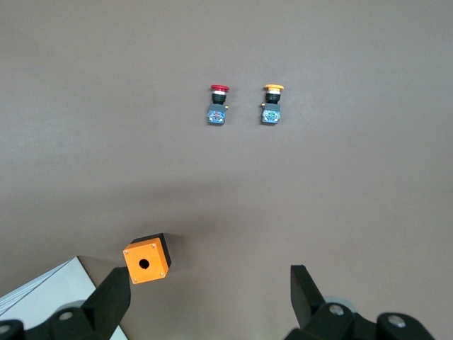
| lateral correction for the bolt at column 395, row 320 | right: 6.9 cm |
